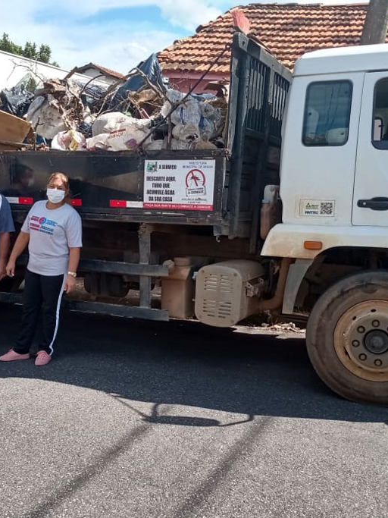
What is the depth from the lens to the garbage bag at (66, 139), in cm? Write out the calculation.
Edges: (50, 142), (85, 142)
Real size across the view ≈ 33.0 cm
Apparent size = 85 − 50 = 35 px
Focal length ≈ 630 px
Distance = focal length × real size ÷ apparent size = 630 × 33.0 ÷ 35 = 594.0 cm
